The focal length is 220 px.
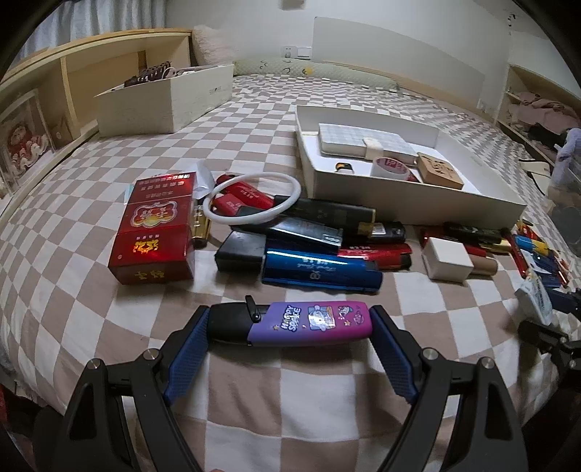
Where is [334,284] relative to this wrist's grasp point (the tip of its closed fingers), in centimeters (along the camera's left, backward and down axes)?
(-3.0, -1.0, -1.1)

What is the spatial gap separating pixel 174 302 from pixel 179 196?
0.243ft

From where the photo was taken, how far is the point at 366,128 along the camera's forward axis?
0.353 m

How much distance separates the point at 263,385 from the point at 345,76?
4.221 feet

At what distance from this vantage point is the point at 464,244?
0.556 ft

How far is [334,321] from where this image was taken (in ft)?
0.336

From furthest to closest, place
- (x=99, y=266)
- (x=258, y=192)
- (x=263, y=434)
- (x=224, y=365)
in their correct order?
(x=258, y=192) > (x=99, y=266) > (x=224, y=365) > (x=263, y=434)

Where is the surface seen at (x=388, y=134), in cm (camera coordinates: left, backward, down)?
(-17.6, -32.5, -20.0)

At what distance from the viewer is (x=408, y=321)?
12.5 centimetres

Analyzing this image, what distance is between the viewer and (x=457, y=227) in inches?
6.86

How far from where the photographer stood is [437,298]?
136mm

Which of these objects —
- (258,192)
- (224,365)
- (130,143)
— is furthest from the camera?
(130,143)

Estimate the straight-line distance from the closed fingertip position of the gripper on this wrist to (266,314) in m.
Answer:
0.029

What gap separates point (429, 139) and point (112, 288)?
0.538 m

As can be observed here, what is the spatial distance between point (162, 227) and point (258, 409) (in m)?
0.119

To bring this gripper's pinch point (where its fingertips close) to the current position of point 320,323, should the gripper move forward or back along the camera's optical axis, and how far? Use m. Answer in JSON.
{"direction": "back", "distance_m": 0.029}

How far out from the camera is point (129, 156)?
0.885ft

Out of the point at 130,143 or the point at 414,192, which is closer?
the point at 414,192

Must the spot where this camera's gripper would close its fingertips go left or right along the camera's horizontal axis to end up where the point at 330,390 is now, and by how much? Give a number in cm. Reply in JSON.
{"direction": "right", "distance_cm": 2.2}

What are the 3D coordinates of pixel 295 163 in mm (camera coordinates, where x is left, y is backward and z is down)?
(-9, -265, -107)

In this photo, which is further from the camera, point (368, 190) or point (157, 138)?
point (157, 138)

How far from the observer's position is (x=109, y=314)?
106mm

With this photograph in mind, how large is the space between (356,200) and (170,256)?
0.141 m

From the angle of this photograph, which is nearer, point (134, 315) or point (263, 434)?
point (263, 434)

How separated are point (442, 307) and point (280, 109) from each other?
52.2 centimetres

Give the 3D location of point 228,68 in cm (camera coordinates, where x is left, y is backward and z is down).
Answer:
(16.1, -44.3, -49.0)

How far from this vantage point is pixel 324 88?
2.297 ft
